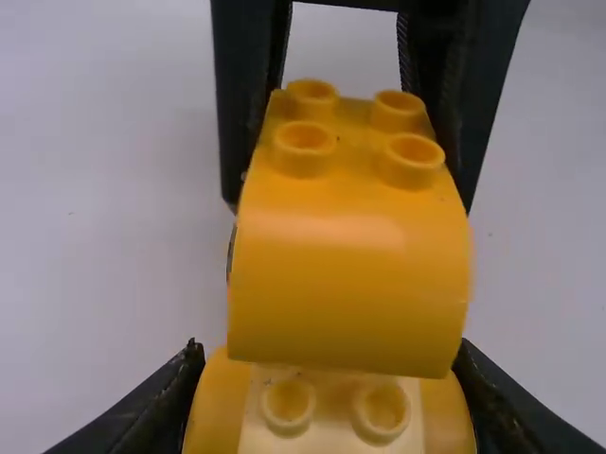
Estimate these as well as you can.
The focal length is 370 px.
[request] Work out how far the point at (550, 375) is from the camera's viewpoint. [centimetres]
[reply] Around 11.2 cm
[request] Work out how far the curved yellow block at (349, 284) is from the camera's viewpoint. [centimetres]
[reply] Around 5.1 cm
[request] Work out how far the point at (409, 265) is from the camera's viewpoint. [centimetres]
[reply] Around 5.1 cm
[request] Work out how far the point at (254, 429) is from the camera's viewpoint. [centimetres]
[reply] Around 6.3 cm
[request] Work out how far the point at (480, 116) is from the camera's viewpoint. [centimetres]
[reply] Around 6.2 cm
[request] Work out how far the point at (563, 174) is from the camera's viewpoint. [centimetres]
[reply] Around 17.1 cm
